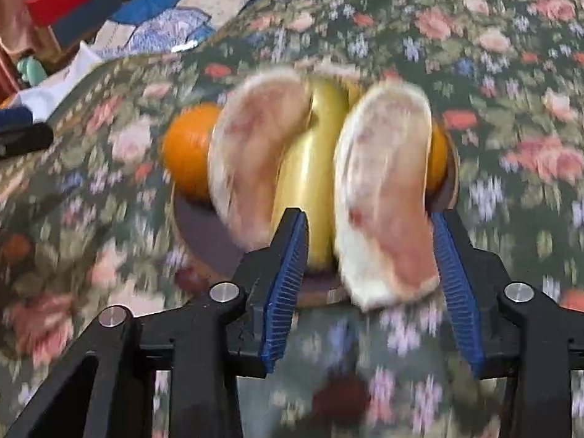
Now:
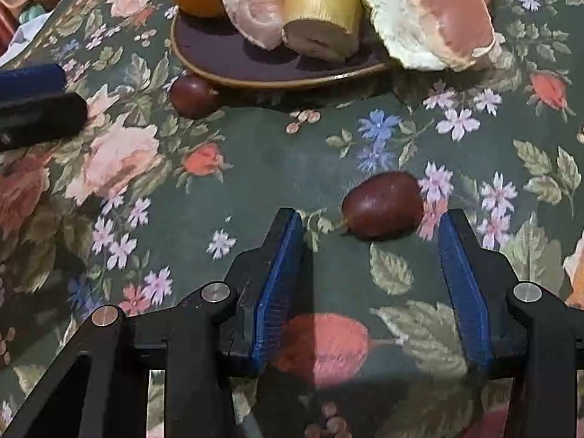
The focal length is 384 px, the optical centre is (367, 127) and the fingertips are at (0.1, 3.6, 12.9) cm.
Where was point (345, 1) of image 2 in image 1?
[319, 230]
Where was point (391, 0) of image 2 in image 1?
[356, 245]
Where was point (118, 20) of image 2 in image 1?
[119, 163]
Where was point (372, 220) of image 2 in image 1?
[333, 412]
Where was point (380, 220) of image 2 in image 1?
[339, 412]
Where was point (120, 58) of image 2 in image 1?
[124, 216]
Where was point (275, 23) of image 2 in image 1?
[261, 236]
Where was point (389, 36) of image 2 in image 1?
[352, 275]
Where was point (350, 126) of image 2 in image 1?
[321, 330]
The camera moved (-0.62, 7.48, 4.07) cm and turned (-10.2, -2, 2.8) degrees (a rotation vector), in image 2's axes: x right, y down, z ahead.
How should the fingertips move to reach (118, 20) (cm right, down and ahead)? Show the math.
Match in image 1: (119, 163)
Lens distortion: too large to triangulate
Estimated depth ~ 24.5 cm
Right of the camera ~ -19.4 cm
Down from the camera ~ -8.4 cm
From the fingertips = (right, down, depth) - fingertips = (-19.4, -8.4, 24.5) - (0.1, 3.6, 12.9) = (-19.5, -12.0, 11.6) cm
Between the fingers? no
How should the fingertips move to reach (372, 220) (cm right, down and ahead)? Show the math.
Match in image 1: (333, 412)
Lens distortion: too large to triangulate
Estimated depth ~ 12.0 cm
Right of the camera = (x - centre x) * depth / focal length = (372 - 367) * 12.0 / 384 = 0.2 cm
Down from the camera = (y - centre y) * depth / focal length = (220 - 127) * 12.0 / 384 = 2.9 cm
From the fingertips = (right, down, depth) - fingertips = (0.2, 2.9, 12.0) - (0.1, 3.6, 12.9) = (0.1, -0.7, -0.9) cm
Between the fingers? yes
